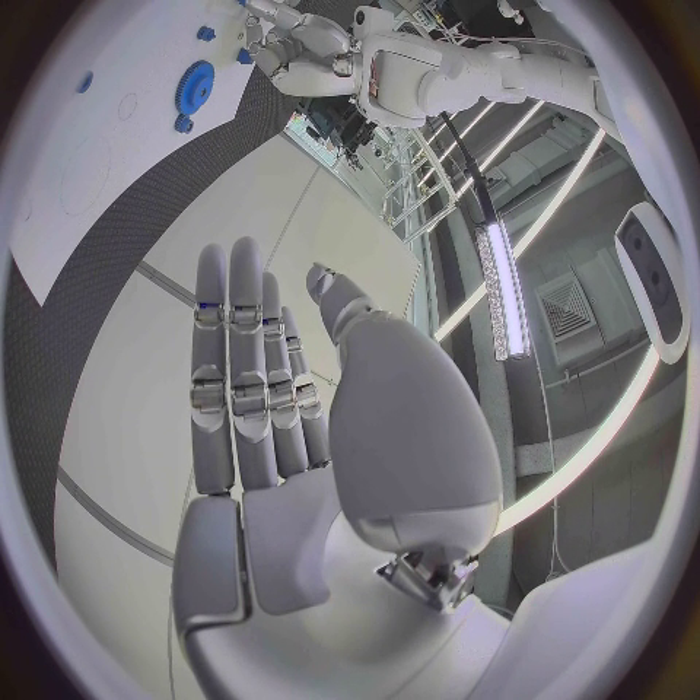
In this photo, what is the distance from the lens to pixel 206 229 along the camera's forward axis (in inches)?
41.06

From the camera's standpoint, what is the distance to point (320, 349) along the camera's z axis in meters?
1.45

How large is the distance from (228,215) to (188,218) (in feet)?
0.94

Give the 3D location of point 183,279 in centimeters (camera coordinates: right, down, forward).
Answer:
(-107.0, -38.1, 103.6)

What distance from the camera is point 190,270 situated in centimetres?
104.5

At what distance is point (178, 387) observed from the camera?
1052 mm

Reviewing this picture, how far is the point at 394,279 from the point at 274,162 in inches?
47.11

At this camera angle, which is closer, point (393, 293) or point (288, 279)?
point (288, 279)

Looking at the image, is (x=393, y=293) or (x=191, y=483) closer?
(x=191, y=483)

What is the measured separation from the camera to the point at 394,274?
1594 millimetres

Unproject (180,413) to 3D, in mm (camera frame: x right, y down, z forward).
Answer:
(-1079, 336, 1024)

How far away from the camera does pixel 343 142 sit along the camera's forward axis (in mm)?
1585

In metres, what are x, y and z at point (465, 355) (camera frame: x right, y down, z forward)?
(1.616, 0.051, 2.306)

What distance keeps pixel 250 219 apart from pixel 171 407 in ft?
3.69

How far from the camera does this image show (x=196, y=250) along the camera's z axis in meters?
1.04

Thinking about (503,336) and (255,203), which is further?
(255,203)

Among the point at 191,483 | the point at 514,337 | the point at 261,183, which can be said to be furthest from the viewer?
the point at 261,183

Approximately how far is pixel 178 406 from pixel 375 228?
5.861 feet

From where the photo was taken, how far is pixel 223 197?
3.427 feet

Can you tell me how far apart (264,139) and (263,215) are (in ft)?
2.56

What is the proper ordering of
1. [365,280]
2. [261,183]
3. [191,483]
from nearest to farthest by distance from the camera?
[191,483] → [261,183] → [365,280]

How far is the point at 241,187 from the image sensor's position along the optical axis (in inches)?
42.30

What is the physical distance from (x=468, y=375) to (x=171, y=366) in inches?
117.49
